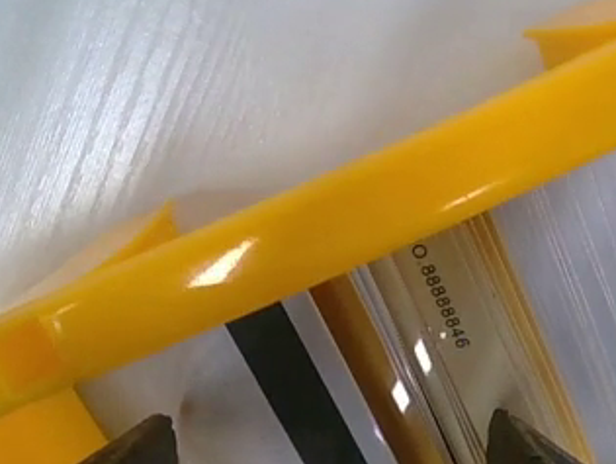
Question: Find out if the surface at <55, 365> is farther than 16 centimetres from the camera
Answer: No

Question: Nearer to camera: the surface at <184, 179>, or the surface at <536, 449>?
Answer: Closer: the surface at <536, 449>

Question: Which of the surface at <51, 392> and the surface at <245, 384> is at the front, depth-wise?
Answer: That would be the surface at <51, 392>.

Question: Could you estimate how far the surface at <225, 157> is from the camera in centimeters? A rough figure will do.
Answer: Approximately 15 centimetres.

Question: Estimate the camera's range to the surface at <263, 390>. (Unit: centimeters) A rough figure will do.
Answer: It's 15 centimetres away.

